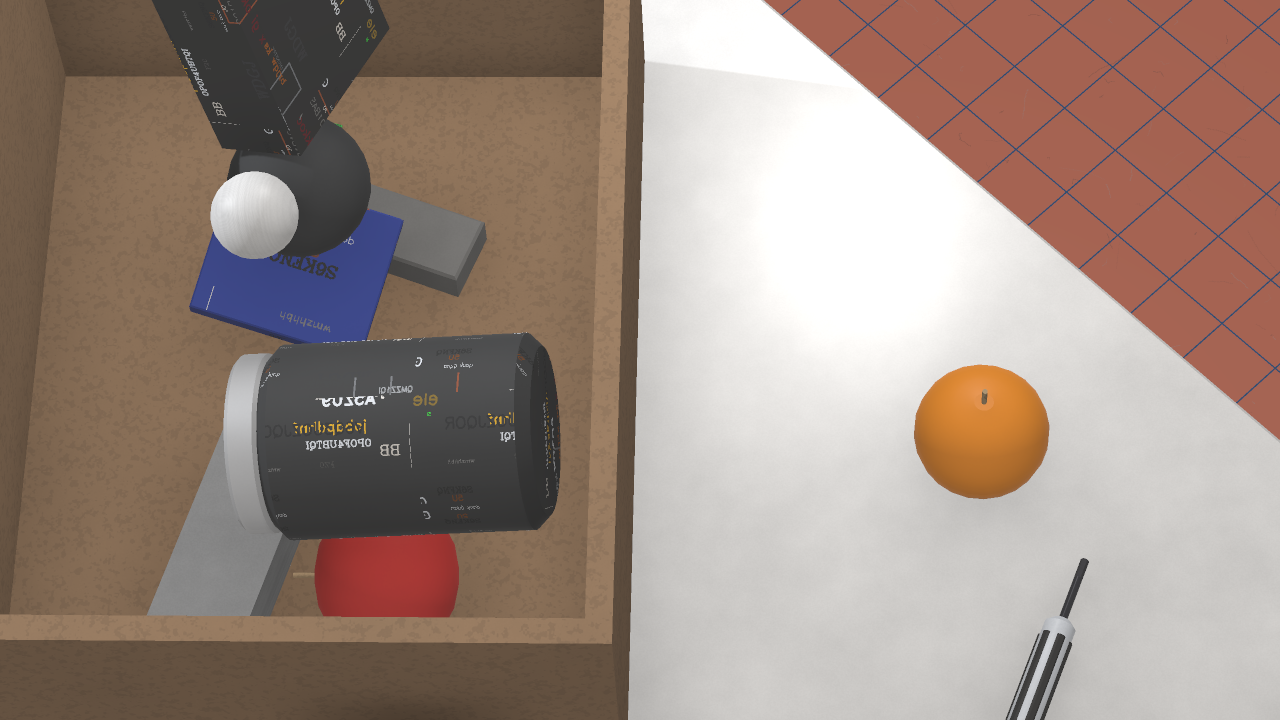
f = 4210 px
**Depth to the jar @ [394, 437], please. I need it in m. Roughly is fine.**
1.8

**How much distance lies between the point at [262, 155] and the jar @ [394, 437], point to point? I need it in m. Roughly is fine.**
0.2

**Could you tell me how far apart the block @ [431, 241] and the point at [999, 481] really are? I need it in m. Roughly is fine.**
0.3

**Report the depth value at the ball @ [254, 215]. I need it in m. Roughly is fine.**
1.9

